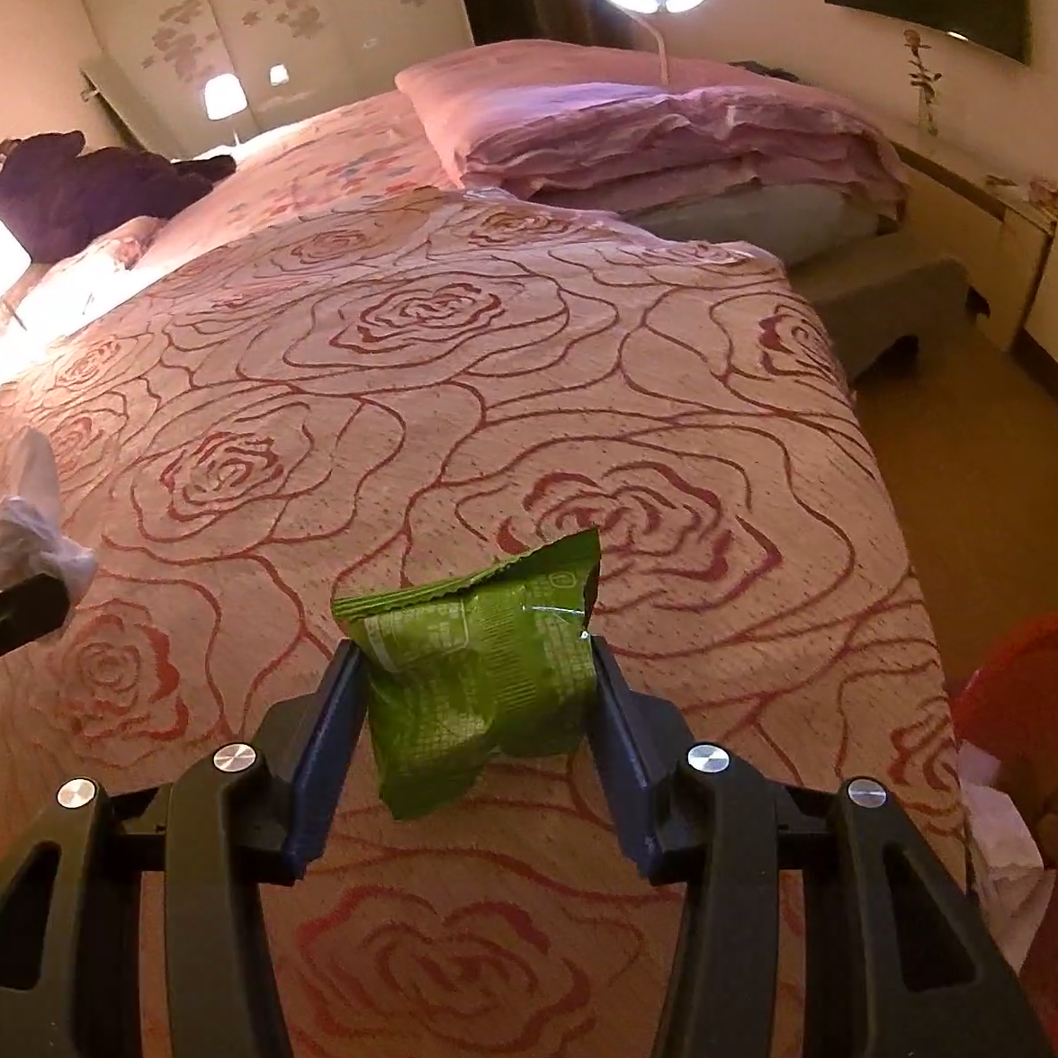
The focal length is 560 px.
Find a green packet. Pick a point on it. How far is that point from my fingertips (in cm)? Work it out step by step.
Where the fingertips would meet: pixel (476, 673), depth ≈ 12.9 cm
Green packet: pixel (479, 665), depth ≈ 10.5 cm
Ahead = object depth − fingertip depth = 10.5 − 12.9 = -2.4 cm
Right of the fingertips ≈ 0.0 cm
Down from the fingertips ≈ -0.8 cm
Total distance = √(ahead² + right² + down²) = √((-2.4)² + 0.0² + (-0.8)²) = 2.5 cm
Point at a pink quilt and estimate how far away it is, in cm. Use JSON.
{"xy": [399, 389], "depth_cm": 21.9}
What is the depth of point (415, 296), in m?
0.264
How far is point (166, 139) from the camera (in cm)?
250.8
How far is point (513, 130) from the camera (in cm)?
61.6
